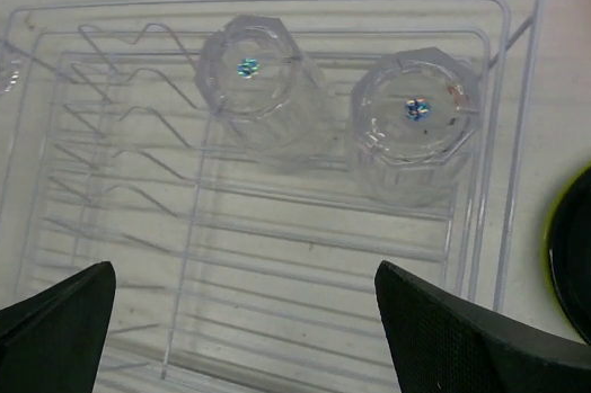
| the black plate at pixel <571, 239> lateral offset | 20.3 cm to the right |
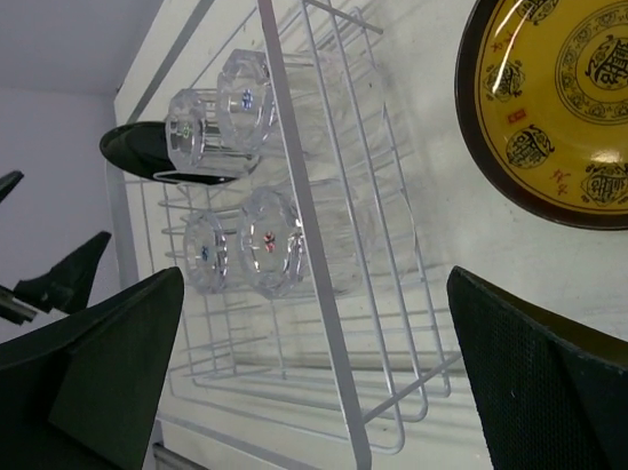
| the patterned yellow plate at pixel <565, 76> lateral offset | 12.5 cm to the right |
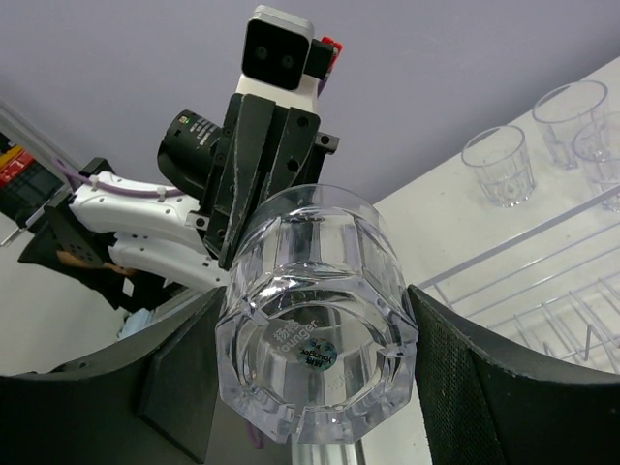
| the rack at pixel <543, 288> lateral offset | 26.2 cm to the right |
